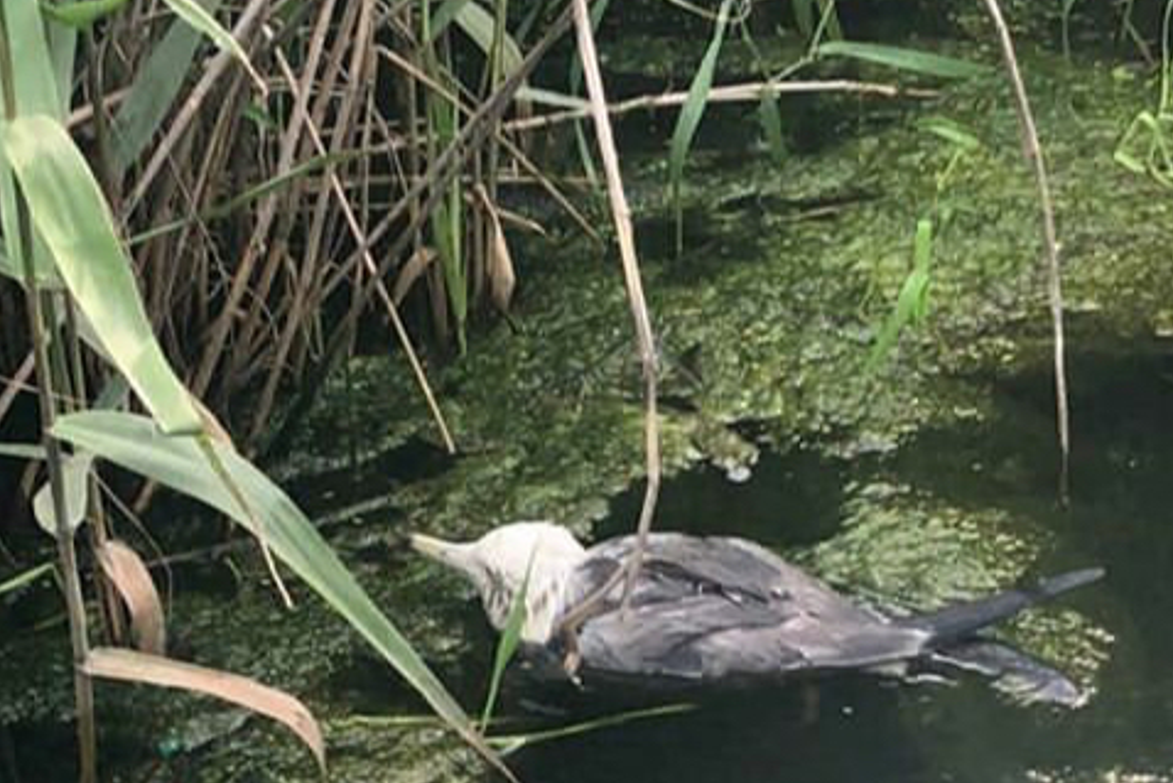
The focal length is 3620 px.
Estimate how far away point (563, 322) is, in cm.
341.3
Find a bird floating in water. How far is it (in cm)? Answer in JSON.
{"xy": [725, 617], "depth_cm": 284.3}
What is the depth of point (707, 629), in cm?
284.2
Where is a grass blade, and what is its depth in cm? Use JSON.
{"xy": [263, 524], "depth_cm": 227.4}
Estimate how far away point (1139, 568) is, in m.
2.98
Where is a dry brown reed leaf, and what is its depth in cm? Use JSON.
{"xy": [212, 688], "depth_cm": 244.0}
